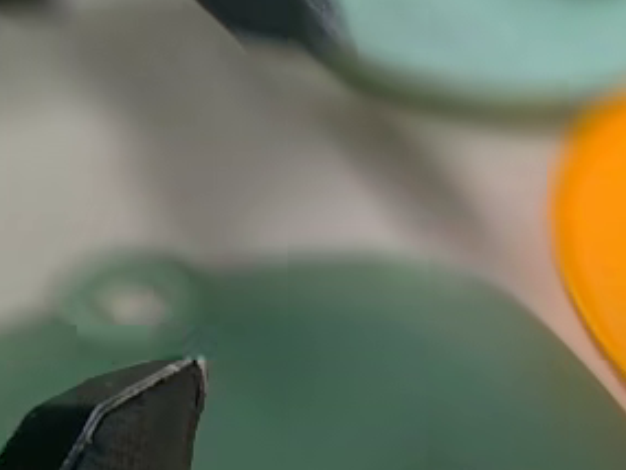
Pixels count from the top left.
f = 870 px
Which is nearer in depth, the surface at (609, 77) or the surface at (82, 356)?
It looks like the surface at (82, 356) is nearer.
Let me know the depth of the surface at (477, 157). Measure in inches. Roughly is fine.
The surface at (477, 157) sits about 12 inches away.
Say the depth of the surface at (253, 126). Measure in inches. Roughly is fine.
Approximately 12 inches.
